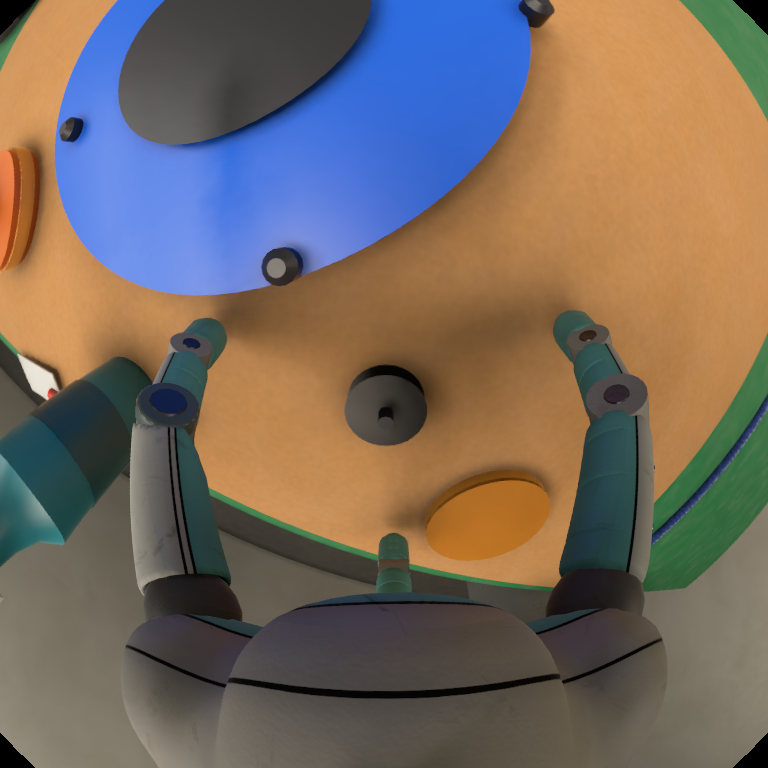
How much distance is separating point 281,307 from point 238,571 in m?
1.578

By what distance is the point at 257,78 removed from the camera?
0.255ft

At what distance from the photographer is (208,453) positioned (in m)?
0.202

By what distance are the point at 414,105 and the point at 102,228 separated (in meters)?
0.170

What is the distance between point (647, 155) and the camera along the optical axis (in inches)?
4.11

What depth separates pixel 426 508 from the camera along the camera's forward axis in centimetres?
22.1

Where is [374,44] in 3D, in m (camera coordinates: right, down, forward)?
(-0.004, -0.144, 0.076)

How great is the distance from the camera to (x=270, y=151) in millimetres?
99

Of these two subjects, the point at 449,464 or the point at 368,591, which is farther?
the point at 368,591

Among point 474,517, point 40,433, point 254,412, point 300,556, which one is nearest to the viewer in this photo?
point 40,433

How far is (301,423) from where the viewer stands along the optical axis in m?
0.188

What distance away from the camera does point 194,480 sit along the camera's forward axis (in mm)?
68

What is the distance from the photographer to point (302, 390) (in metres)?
0.178

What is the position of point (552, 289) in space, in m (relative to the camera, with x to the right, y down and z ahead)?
(0.092, -0.052, 0.148)

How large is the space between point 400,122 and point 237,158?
70mm

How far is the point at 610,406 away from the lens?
0.250 feet

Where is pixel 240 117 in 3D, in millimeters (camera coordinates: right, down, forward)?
(-59, -110, 86)

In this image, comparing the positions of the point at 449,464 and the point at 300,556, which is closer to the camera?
the point at 449,464

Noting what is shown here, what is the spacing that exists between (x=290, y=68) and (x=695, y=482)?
510 millimetres

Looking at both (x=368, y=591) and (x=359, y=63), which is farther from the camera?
(x=368, y=591)

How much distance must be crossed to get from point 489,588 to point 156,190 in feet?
2.111

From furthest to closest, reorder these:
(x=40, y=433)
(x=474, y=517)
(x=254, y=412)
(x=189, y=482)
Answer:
(x=474, y=517), (x=254, y=412), (x=40, y=433), (x=189, y=482)

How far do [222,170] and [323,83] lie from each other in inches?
2.27
